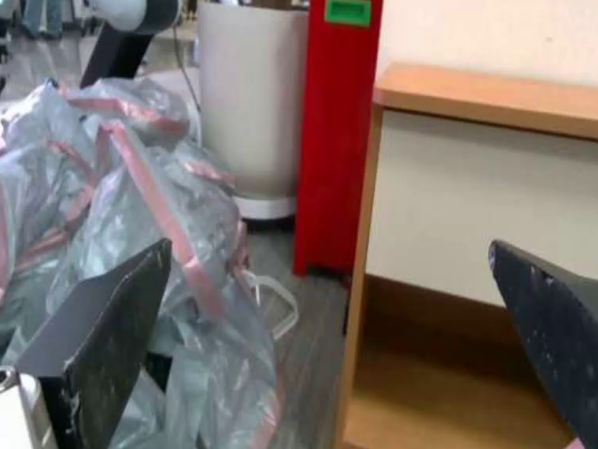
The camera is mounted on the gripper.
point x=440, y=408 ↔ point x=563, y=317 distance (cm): 56.8
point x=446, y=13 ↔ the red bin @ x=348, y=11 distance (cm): 23.0
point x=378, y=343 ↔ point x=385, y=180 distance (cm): 36.3
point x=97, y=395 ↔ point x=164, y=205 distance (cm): 51.6
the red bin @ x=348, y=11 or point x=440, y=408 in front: point x=440, y=408
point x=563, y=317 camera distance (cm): 9.0
